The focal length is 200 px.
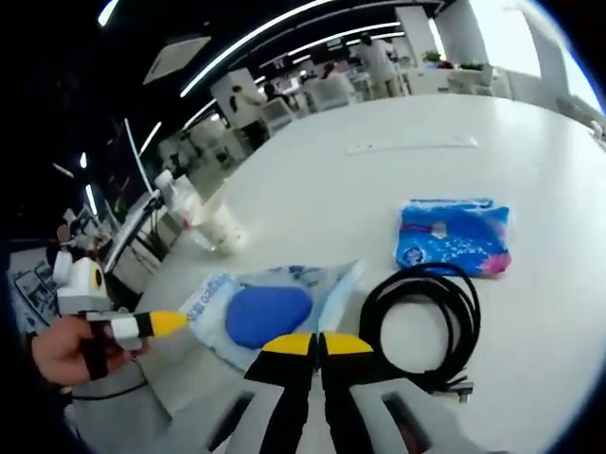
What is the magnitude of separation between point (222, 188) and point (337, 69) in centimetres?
265.1

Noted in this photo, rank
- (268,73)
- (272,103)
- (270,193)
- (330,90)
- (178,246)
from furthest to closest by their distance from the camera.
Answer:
(268,73) → (272,103) → (330,90) → (178,246) → (270,193)

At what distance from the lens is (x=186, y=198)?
290 millimetres

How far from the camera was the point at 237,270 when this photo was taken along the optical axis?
28.4 cm

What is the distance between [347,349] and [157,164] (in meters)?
4.78

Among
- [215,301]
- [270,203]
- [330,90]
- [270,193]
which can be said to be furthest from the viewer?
[330,90]

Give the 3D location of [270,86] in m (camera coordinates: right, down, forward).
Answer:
(-0.624, -2.207, 2.315)

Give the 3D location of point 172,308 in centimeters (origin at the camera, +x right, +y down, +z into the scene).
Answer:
(-25.7, 13.5, 28.6)

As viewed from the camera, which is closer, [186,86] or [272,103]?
[272,103]

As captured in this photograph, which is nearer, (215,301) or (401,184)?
(215,301)

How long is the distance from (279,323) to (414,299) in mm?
125

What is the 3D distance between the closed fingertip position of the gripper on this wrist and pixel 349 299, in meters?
0.07

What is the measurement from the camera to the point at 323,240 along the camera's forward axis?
259 mm

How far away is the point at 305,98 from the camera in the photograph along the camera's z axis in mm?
2724

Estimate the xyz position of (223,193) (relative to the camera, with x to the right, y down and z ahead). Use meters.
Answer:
(-0.275, -0.132, 0.572)

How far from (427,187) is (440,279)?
6.05 inches

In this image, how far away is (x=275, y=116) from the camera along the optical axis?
244.0 centimetres

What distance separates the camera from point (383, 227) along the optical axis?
23.3 cm

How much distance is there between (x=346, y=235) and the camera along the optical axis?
0.814 feet

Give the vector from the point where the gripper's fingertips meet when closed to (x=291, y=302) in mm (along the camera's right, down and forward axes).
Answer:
(-32, 8, 56)

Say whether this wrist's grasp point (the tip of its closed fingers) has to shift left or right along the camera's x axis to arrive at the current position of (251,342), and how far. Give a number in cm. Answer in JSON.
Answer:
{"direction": "left", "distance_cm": 7.0}

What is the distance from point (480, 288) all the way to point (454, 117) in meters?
0.51

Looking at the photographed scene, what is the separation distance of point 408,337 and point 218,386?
0.21 metres

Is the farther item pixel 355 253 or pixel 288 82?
pixel 288 82

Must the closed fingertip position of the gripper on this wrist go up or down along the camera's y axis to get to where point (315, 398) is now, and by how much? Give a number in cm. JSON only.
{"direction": "down", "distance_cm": 8.3}

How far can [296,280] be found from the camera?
8.05 inches

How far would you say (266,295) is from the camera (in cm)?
20.1
